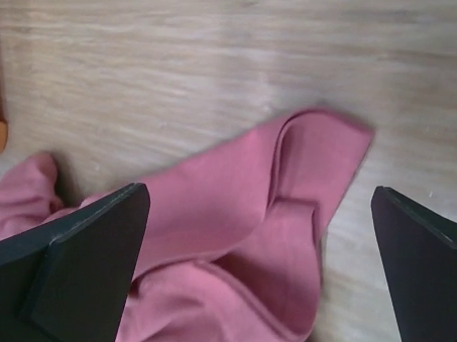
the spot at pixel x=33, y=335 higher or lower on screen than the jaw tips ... Lower.
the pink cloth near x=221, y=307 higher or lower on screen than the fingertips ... Lower.
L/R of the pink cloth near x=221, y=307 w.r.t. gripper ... Left.
